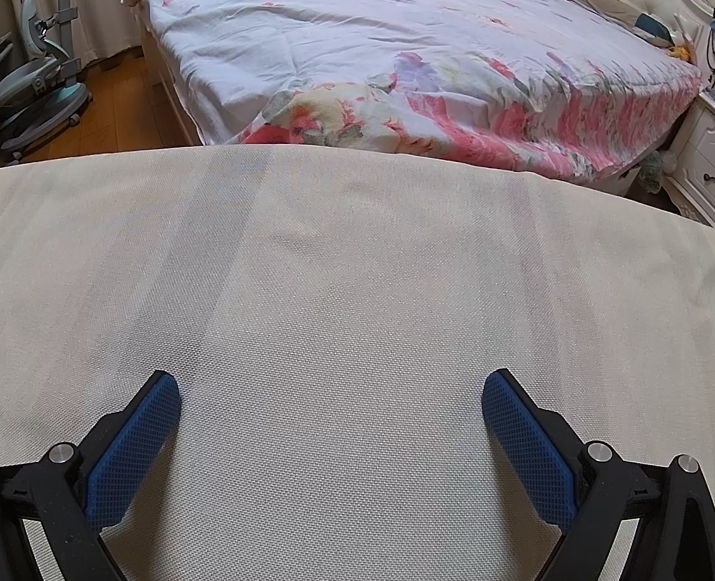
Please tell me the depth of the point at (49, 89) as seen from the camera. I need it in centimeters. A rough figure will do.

Roughly 114 cm.

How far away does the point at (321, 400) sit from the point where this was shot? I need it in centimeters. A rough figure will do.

Roughly 11 cm.

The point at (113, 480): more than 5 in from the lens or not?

Nope.

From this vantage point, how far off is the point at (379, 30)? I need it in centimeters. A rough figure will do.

Roughly 30 cm.

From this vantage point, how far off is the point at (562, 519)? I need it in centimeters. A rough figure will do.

Roughly 6 cm.

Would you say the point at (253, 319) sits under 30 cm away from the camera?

Yep.

